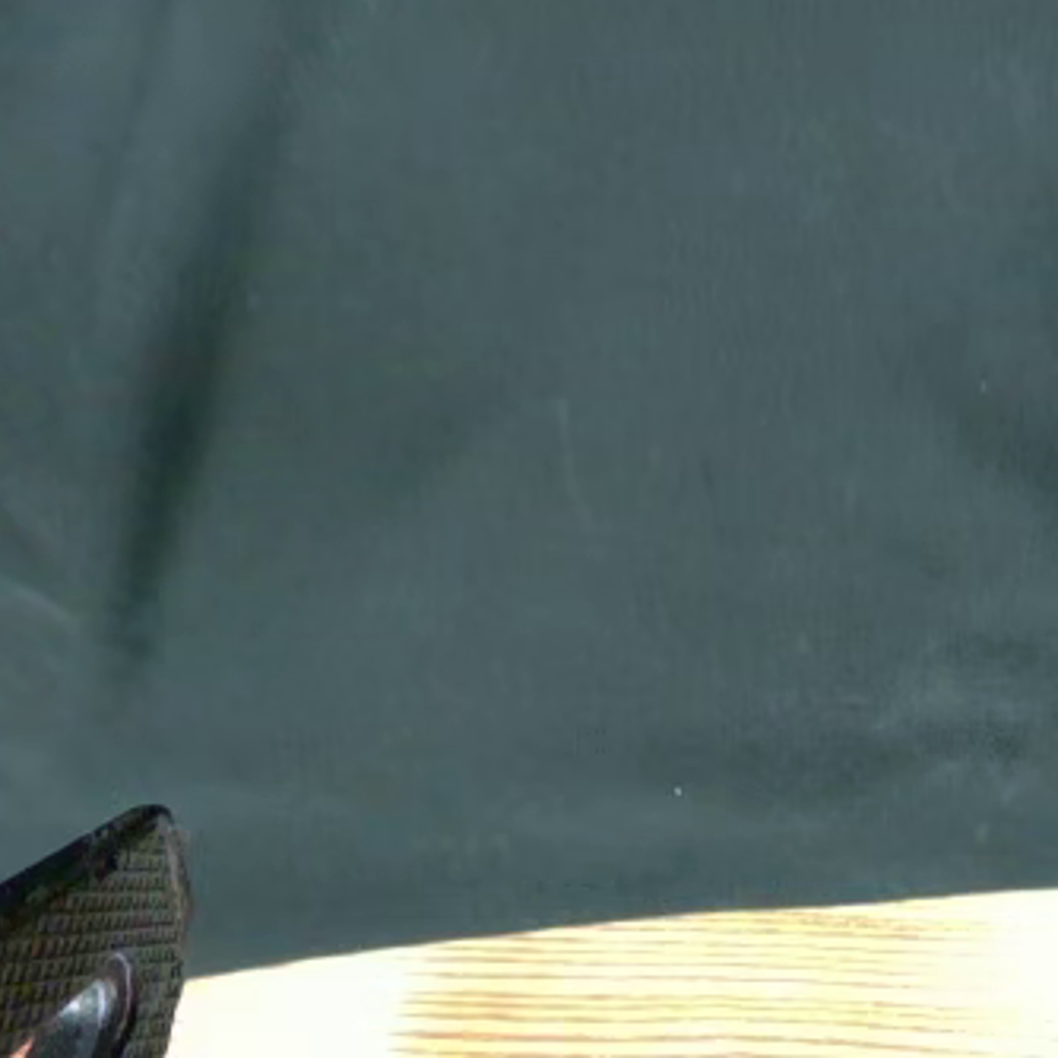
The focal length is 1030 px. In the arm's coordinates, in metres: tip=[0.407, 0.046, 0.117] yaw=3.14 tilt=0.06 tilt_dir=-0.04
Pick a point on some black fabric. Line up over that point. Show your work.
Black fabric: at (451, 365)
Going straight down, the gripper lands at: (699, 397)
Offset right in the image ≈ -0.051 m
Offset up in the image ≈ 0.005 m
Image right, in the arm's axes = (cos(yaw), sin(yaw)) = (cos(3.14), sin(3.14)) = (-1.000, 0.002)
Image up, in the arm's axes = (-sin(yaw), cos(yaw)) = (-0.002, -1.000)
Move = offset right × image right + offset up × image up = -0.051 × (-1.000, 0.002) + 0.005 × (-0.002, -1.000) = (0.051, -0.005) m
New position = tip + move = (0.407, 0.046) + (0.051, -0.005) = (0.458, 0.041) m
Distance to move = √(0.051² + (-0.005)²) = 0.051 m
Lined up before the move (within 0.02 m)? 0.051 ≥ 0.02, so no
